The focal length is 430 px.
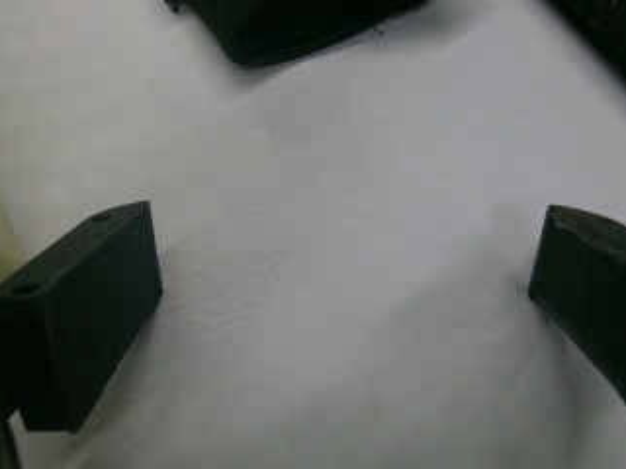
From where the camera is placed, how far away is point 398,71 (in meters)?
0.130

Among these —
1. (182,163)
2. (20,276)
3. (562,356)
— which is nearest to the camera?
(20,276)

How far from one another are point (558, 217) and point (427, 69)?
0.223 feet

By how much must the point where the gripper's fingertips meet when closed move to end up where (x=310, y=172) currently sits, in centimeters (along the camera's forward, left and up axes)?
(0.2, 1.2, 1.8)

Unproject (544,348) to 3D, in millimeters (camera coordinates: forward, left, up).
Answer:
(94, -52, -26)

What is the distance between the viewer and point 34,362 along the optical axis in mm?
61

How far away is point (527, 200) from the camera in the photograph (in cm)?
11.1

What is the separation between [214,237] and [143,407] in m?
0.041

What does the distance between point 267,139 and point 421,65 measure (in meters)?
0.055

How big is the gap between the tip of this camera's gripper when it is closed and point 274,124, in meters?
0.041

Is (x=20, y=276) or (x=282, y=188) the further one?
(x=282, y=188)

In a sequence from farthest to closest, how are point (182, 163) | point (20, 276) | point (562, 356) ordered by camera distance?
point (182, 163), point (562, 356), point (20, 276)

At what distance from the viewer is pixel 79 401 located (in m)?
0.066

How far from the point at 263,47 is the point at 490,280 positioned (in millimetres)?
93

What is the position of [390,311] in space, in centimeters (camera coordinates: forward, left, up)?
(9.8, -1.8, -1.8)

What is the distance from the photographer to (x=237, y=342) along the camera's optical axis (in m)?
0.094

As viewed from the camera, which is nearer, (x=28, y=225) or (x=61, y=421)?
(x=61, y=421)

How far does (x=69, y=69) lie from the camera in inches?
5.04

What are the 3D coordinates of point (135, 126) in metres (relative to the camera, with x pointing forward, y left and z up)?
(0.119, 0.050, 0.030)

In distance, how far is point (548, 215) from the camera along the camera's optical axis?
8.5cm

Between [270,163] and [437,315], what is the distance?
0.058 m

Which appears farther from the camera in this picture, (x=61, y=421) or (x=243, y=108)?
(x=243, y=108)

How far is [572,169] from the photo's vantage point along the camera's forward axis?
4.54 inches

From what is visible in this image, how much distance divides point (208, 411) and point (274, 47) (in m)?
0.103

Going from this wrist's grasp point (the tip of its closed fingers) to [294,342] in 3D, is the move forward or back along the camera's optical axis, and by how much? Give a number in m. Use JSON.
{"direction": "back", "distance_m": 0.017}

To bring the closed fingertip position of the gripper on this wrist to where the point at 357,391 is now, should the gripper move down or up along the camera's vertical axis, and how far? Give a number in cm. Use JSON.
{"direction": "down", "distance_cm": 3.1}

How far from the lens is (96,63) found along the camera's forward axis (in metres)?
0.129
